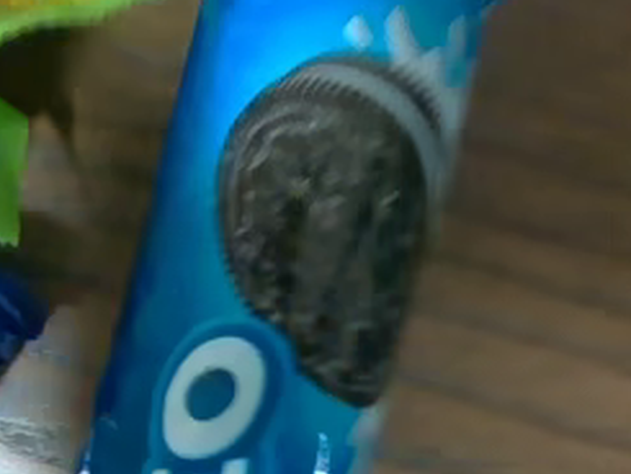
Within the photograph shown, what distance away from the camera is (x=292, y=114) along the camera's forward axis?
4.39 inches

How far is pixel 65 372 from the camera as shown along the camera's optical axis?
148 mm

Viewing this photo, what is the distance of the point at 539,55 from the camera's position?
16.1cm

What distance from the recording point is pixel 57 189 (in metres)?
0.15

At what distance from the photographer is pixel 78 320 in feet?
0.49

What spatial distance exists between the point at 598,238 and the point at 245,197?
0.08 meters

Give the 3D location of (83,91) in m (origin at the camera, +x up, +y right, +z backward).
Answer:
(0.026, -0.042, -0.151)

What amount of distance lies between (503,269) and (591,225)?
0.062 ft

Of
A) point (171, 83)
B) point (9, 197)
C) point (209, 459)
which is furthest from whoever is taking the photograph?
point (171, 83)

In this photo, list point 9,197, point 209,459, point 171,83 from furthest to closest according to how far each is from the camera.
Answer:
point 171,83 > point 9,197 > point 209,459

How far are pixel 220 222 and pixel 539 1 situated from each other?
3.37 inches

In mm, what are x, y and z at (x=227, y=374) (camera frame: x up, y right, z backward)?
(-18, -12, -109)

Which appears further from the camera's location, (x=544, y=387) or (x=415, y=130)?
(x=544, y=387)

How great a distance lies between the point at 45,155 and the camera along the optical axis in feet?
0.49

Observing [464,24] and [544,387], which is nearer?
[464,24]

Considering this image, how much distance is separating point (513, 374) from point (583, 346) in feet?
0.05

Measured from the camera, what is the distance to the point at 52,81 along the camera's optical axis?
150 mm

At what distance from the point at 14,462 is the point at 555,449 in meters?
0.10

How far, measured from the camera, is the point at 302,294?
0.11 metres

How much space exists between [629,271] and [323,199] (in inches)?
3.05

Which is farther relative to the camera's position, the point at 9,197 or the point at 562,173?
the point at 562,173

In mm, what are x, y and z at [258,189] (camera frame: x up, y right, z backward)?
(6, -8, -111)

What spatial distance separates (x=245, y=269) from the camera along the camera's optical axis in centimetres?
11.0
